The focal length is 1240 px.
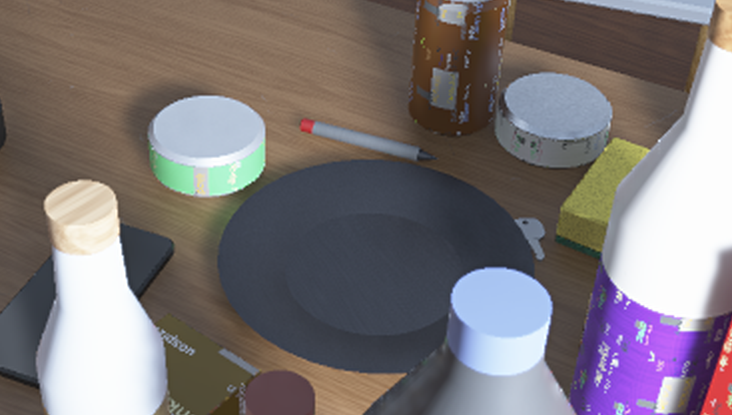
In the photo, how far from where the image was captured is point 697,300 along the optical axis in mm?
595

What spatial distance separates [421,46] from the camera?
919 millimetres

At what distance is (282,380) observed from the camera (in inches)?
20.93

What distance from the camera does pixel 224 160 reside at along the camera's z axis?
870mm

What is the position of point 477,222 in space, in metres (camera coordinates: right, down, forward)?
(0.077, 0.010, 0.863)

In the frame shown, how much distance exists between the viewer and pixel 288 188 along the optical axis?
0.878 m

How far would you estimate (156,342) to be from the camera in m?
0.578

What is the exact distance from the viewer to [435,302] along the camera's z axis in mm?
812

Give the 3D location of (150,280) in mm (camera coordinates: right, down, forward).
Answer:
(-142, 48, 813)

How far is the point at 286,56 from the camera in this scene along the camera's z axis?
3.394 feet

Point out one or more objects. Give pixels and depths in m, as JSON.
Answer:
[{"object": "can", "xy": [553, 120], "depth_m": 0.921}, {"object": "pen", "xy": [364, 140], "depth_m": 0.936}, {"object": "bottle", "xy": [104, 394], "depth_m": 0.559}]
